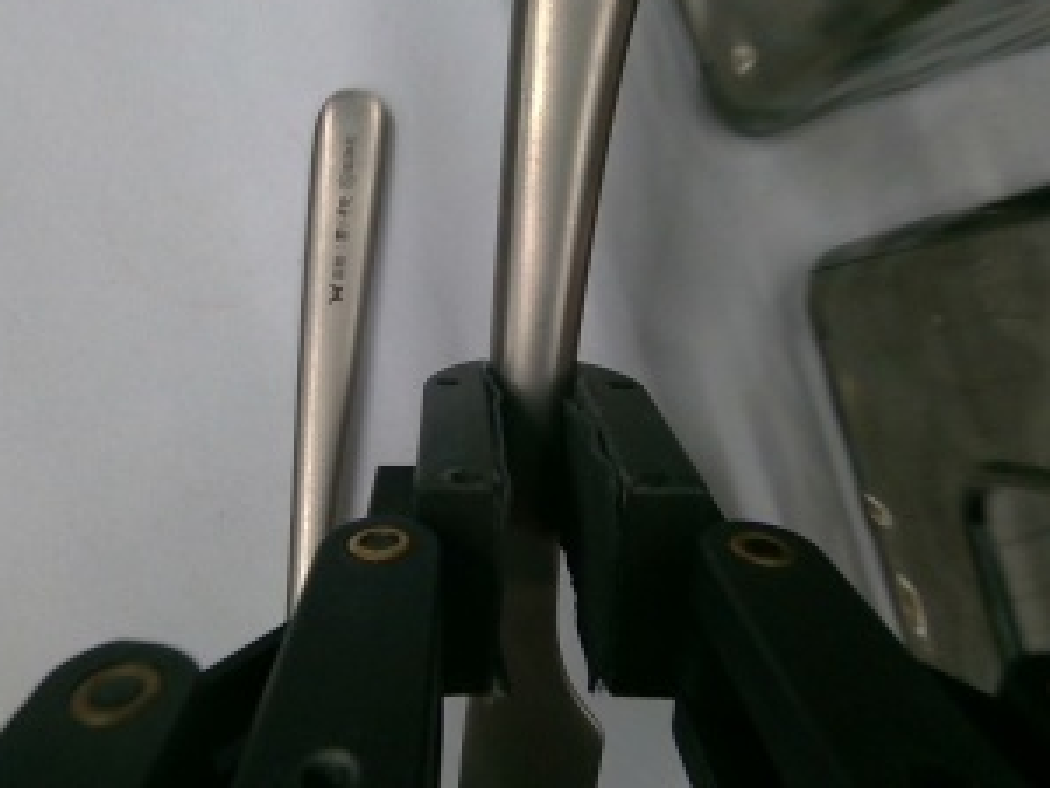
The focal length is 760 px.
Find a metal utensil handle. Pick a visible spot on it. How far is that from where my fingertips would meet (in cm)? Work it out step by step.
Where the fingertips would meet: pixel (511, 412), depth ≈ 11.2 cm
Metal utensil handle: pixel (351, 145), depth ≈ 13.5 cm
Forward = object depth - fingertip depth = 13.5 - 11.2 = 2.3 cm
Right of the fingertips ≈ -2.6 cm
Down from the fingertips ≈ -4.6 cm
Distance = √(forward² + right² + down²) = √(2.3² + (-2.6)² + (-4.6)²) = 5.8 cm
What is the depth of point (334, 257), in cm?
13.5
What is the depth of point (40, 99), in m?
0.136
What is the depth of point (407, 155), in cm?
13.7
